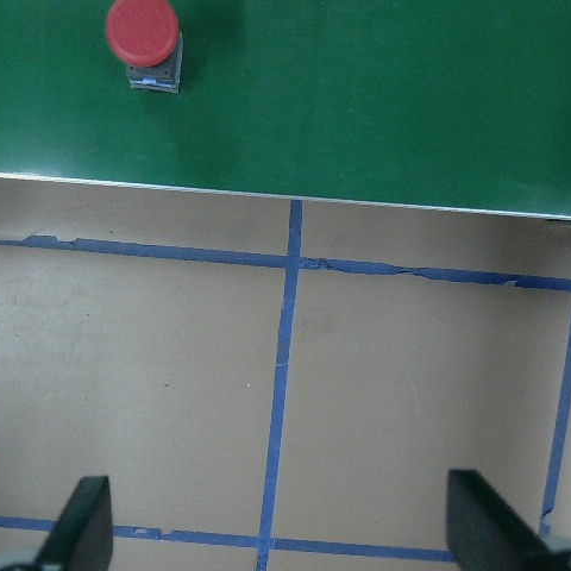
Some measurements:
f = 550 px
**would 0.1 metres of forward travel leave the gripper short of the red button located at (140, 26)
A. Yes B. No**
A. Yes

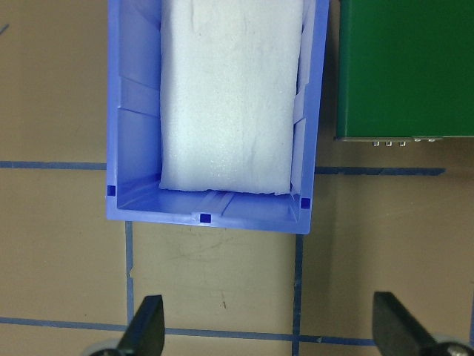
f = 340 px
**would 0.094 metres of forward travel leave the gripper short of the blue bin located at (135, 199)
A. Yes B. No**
A. Yes

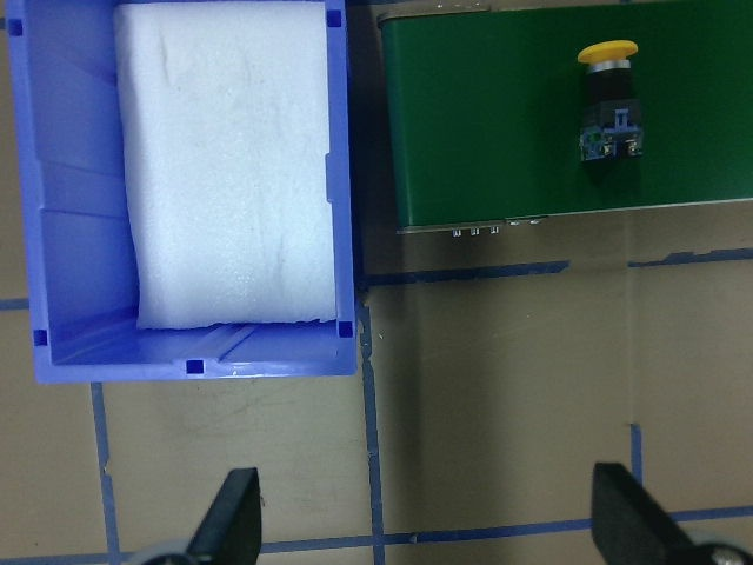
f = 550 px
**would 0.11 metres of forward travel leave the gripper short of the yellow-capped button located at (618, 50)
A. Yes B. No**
A. Yes

